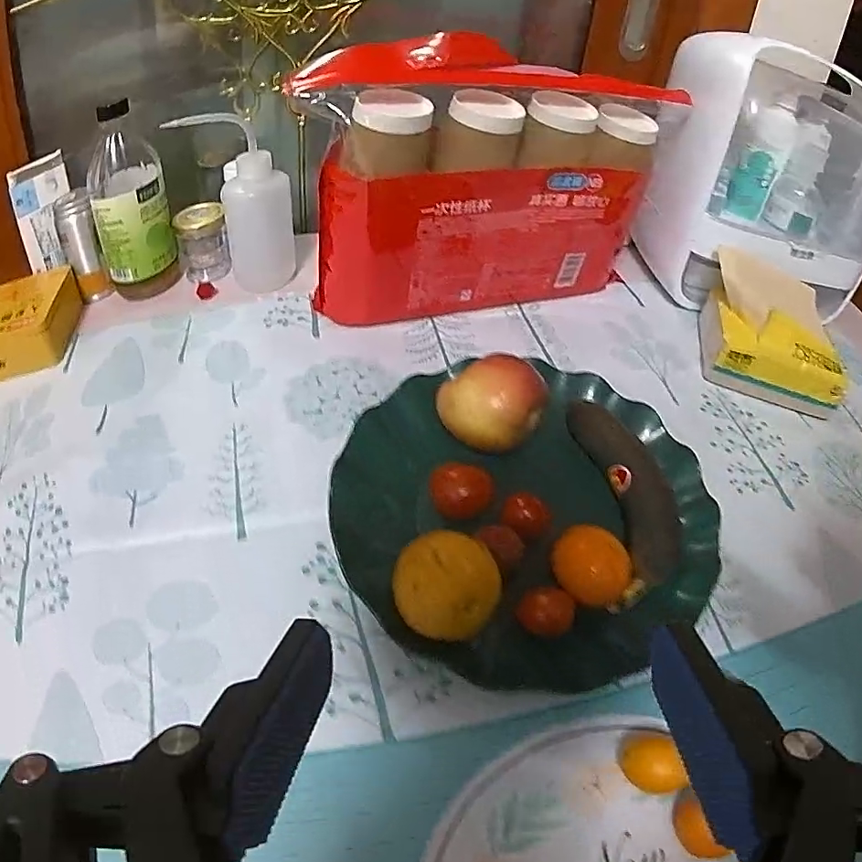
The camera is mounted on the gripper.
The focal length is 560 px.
Input: If a visual-servo error is the smooth yellow-orange fruit at (x=444, y=578)'s pixel position minus the white appliance at (x=790, y=161)'s, does the x part of that error point right or left?
Output: Left
Input: Reading the photo row by row from the top, which of the white appliance at (x=790, y=161) or the yellow tissue pack at (x=764, y=343) would you reach first?
Output: The white appliance
Input: After spinning the image a half circle, would the yellow tissue pack at (x=764, y=343) lie right or left of centre?
Output: Left
Input: Would a block dropped immediately to the image-right of the smooth yellow-orange fruit at (x=444, y=578) crowd the space between the smooth yellow-orange fruit at (x=444, y=578) and the white appliance at (x=790, y=161)?
Output: Yes
